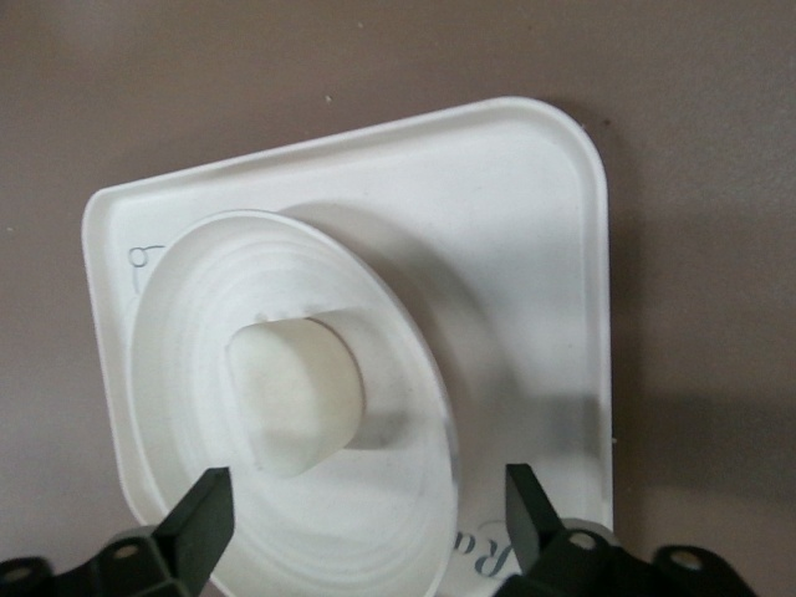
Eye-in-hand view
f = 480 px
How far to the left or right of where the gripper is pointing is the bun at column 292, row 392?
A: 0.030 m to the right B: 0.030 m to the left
B
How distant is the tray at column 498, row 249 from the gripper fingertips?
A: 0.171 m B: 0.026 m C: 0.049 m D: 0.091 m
D
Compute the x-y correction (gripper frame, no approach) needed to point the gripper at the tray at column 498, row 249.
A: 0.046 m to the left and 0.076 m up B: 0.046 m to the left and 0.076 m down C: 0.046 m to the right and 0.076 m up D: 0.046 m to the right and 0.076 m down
C
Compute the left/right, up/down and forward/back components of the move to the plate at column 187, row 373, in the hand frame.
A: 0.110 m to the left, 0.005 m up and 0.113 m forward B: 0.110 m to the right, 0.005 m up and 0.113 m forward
A
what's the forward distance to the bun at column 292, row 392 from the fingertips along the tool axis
0.021 m.
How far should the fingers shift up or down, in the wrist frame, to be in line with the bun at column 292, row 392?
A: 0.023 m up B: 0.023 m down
A
